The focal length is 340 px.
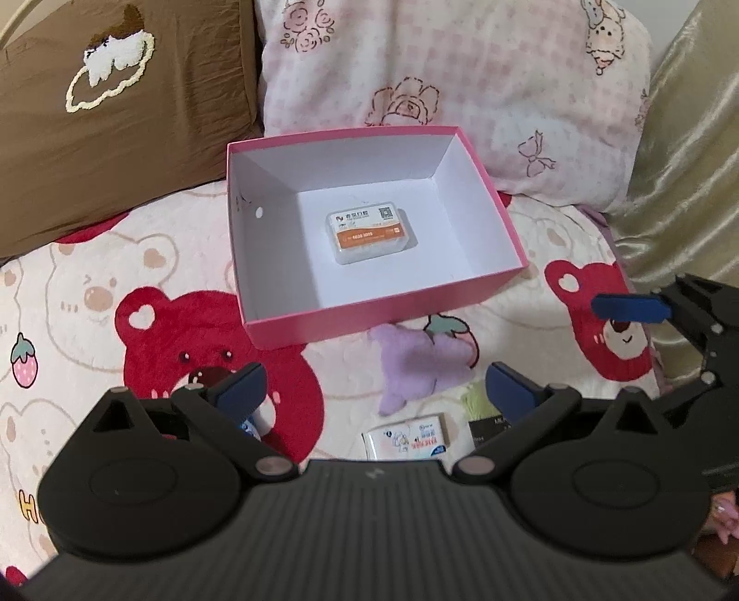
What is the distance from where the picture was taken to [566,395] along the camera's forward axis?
0.082 m

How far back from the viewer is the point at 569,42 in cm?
33.6

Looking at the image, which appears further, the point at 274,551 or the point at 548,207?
the point at 548,207

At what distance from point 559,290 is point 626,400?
0.434 meters

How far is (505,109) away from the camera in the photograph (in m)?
0.420

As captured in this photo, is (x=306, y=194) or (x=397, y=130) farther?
(x=306, y=194)

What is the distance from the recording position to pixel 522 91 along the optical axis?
1.302 feet

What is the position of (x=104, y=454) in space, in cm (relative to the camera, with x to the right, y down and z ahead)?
(-5.5, 3.5, 4.8)

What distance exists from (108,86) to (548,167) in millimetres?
631

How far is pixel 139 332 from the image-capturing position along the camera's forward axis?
333 mm

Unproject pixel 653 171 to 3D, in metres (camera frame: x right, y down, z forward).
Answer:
(0.721, -0.289, 0.626)

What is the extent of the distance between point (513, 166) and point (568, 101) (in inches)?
5.59

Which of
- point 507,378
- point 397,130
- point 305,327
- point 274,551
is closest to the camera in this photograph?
point 274,551

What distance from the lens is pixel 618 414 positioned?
0.217ft

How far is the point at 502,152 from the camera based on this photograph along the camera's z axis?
0.452 m

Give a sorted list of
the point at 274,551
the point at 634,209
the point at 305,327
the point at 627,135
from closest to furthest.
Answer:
the point at 274,551
the point at 305,327
the point at 627,135
the point at 634,209

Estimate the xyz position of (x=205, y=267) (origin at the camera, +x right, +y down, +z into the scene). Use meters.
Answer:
(-0.200, -0.020, 0.380)

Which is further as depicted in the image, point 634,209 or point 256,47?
point 634,209

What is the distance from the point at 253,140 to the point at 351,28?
179mm

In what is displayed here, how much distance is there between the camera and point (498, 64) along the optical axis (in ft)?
1.209

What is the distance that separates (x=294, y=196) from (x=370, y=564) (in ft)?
1.463

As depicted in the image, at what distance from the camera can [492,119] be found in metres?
0.429

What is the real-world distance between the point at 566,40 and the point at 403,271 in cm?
41.1
